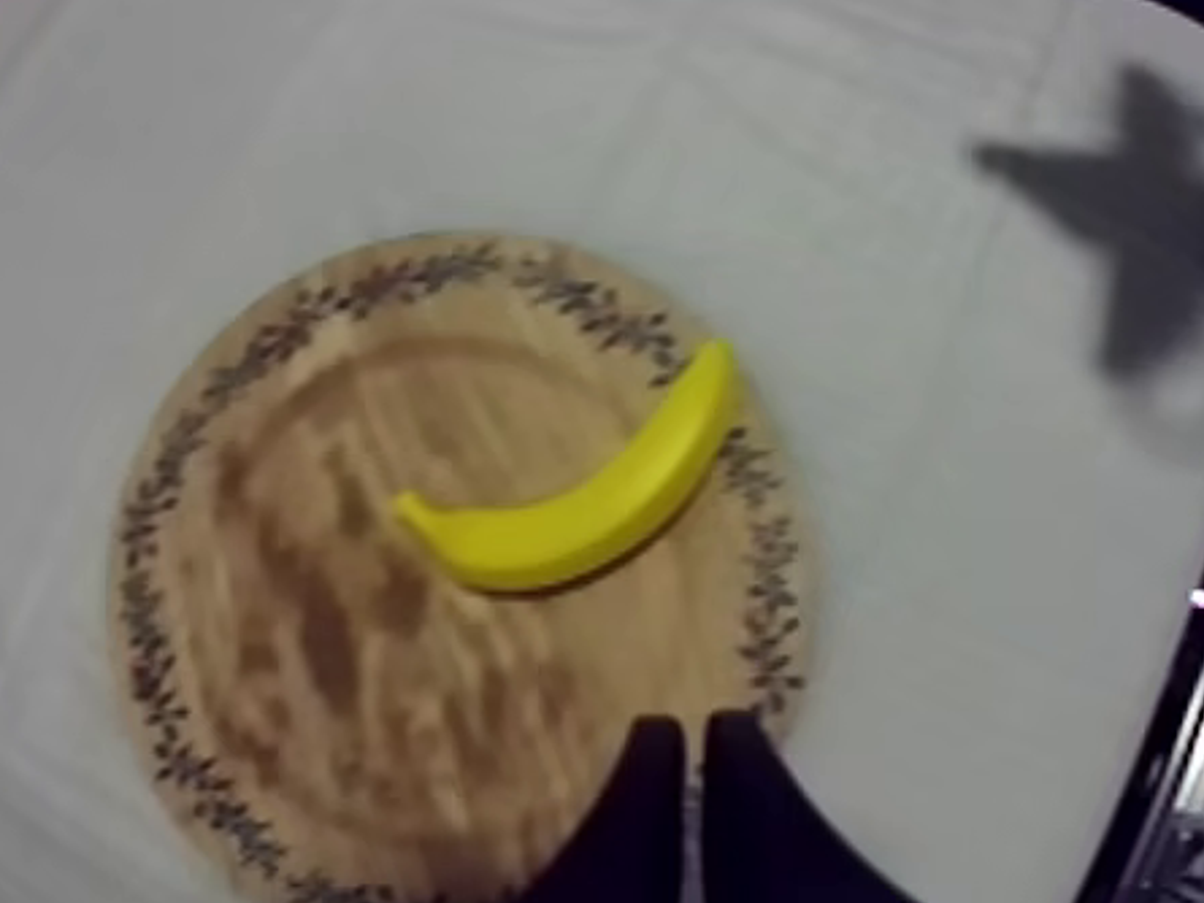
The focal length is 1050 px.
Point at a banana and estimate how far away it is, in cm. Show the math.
Location: (539, 544)
Edge pixels: (438, 561), (734, 416)
Span in pixels = sqrt((734 - 438)^2 + (561 - 416)^2) = 330 px
Actual span ≈ 13.2 cm
Depth = focal length * actual span / span in pixels = 1050 * 13.2 / 330 = 42.0 cm
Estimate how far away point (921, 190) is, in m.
0.449
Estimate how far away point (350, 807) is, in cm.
40.2
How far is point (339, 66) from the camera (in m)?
0.487
